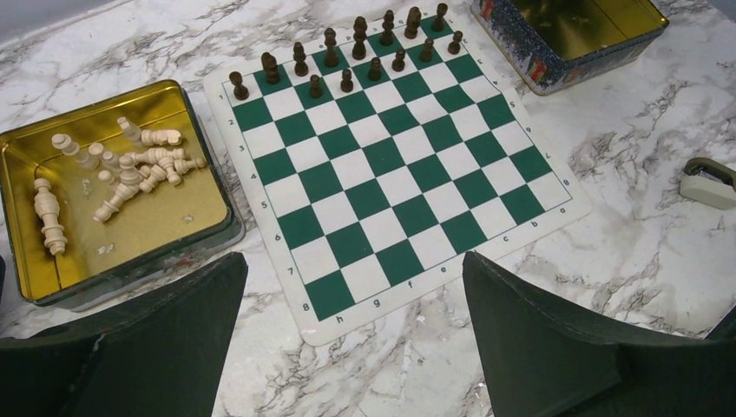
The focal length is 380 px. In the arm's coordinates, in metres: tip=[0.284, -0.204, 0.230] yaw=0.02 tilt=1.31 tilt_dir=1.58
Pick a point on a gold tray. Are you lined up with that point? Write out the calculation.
Gold tray: pixel (165, 226)
Going straight down, the gripper lands at: (351, 332)
Offset right in the image ≈ -0.184 m
Offset up in the image ≈ 0.099 m
Image right, in the arm's axes = (cos(yaw), sin(yaw)) = (cos(0.02), sin(0.02)) = (1.000, 0.020)
Image up, in the arm's axes = (-sin(yaw), cos(yaw)) = (-0.020, 1.000)
Move = offset right * image right + offset up * image up = -0.184 * (1.000, 0.020) + 0.099 * (-0.020, 1.000) = (-0.186, 0.095) m
Target = tip + move = (0.284, -0.204) + (-0.186, 0.095) = (0.098, -0.109) m
Length of the move = sqrt((-0.186)^2 + 0.095^2) = 0.209 m
Lined up (within 0.02 m)? 0.209 >= 0.02, so no
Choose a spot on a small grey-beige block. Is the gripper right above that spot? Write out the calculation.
Small grey-beige block: pixel (707, 182)
Going straight down, the gripper lands at: (351, 332)
Offset right in the image ≈ 0.380 m
Offset up in the image ≈ 0.148 m
Image right, in the arm's axes = (cos(yaw), sin(yaw)) = (cos(0.02), sin(0.02)) = (1.000, 0.020)
Image up, in the arm's axes = (-sin(yaw), cos(yaw)) = (-0.020, 1.000)
Move = offset right * image right + offset up * image up = 0.380 * (1.000, 0.020) + 0.148 * (-0.020, 1.000) = (0.377, 0.156) m
Target = tip + move = (0.284, -0.204) + (0.377, 0.156) = (0.661, -0.048) m
Length of the move = sqrt(0.377^2 + 0.156^2) = 0.408 m
Lined up (within 0.02 m)? 0.408 >= 0.02, so no
